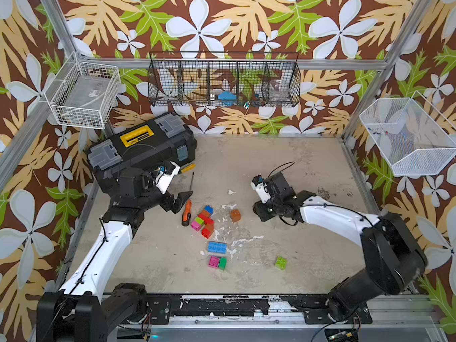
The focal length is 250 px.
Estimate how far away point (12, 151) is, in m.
0.623
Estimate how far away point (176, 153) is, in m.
1.004
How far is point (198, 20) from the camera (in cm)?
84.4
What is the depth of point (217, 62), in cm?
93.2
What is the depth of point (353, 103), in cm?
111.6
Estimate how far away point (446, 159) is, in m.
0.701
